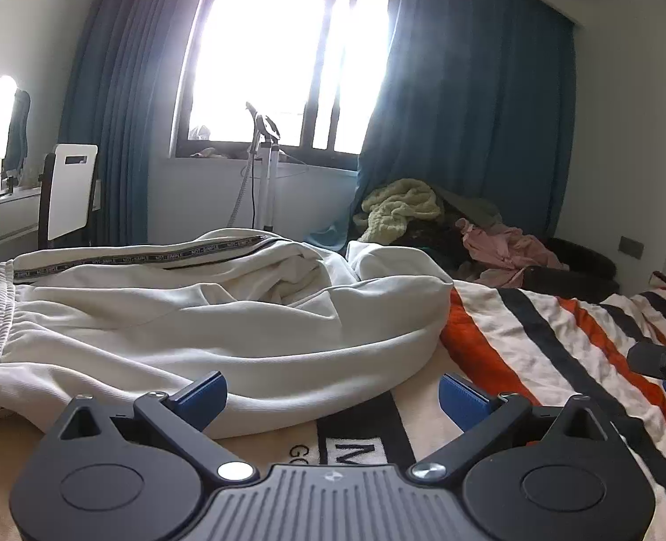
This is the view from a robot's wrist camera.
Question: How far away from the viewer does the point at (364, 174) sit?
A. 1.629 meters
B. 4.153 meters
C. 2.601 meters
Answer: A

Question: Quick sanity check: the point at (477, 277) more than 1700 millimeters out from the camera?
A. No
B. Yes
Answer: A

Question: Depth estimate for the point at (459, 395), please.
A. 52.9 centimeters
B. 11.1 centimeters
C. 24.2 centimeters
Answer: B

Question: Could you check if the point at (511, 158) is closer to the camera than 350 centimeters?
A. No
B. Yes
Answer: B

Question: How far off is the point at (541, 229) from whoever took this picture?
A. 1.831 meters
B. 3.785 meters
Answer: A

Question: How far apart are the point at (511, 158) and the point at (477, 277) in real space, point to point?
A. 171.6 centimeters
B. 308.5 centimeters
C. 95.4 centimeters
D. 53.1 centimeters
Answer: C

